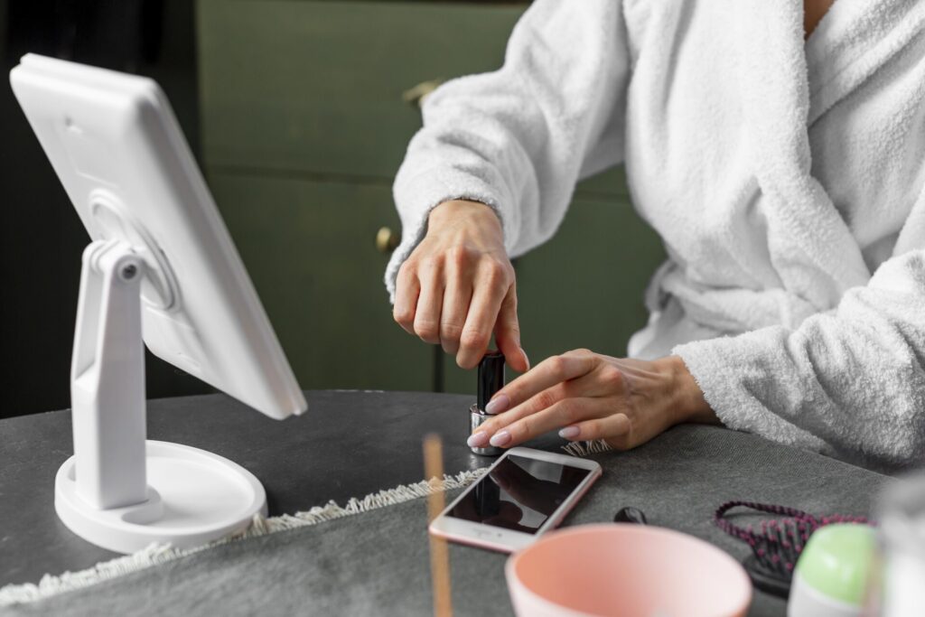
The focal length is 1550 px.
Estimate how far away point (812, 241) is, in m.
1.45
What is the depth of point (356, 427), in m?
1.27
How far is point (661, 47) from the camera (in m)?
1.54
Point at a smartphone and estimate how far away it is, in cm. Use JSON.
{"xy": [517, 500], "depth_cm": 112.5}
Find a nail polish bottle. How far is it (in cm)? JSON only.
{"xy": [486, 394], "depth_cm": 124.6}
